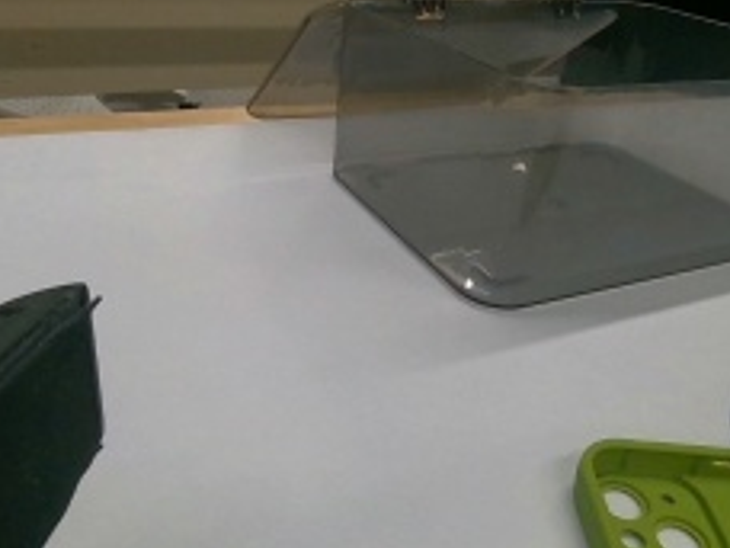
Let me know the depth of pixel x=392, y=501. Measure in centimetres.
About 20.7 centimetres from the camera.
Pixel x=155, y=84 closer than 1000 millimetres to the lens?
No.
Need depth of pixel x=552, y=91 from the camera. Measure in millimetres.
Maybe 252 millimetres.
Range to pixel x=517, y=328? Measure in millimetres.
That's 293 millimetres.
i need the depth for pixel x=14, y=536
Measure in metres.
Roughly 0.070 metres from the viewpoint.
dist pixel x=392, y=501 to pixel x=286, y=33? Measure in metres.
Roughly 1.454 metres.
